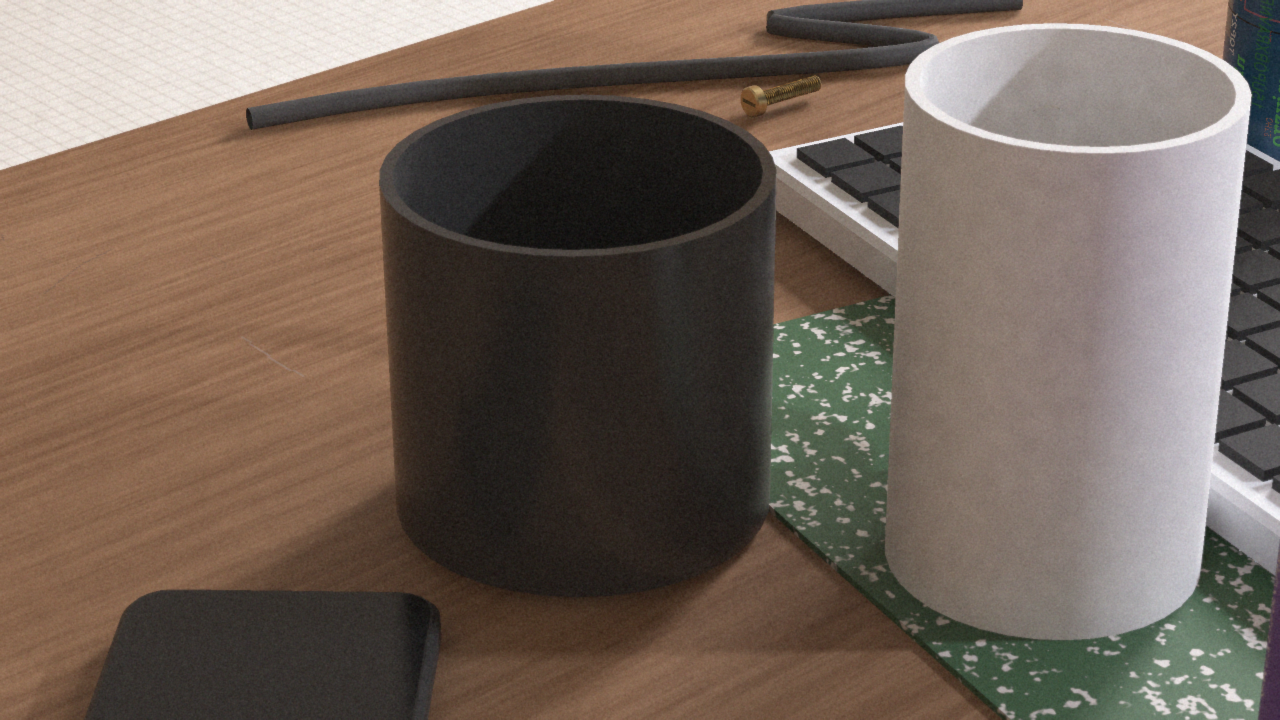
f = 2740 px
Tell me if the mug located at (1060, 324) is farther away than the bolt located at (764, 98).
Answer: no
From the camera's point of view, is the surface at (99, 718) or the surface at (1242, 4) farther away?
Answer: surface at (1242, 4)
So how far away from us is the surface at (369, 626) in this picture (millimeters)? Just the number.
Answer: 579
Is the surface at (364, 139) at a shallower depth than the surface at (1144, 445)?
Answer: no
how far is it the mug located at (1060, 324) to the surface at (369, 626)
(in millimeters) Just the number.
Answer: 158
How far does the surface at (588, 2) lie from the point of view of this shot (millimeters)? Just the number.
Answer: 934
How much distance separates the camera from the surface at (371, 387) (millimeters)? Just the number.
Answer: 691
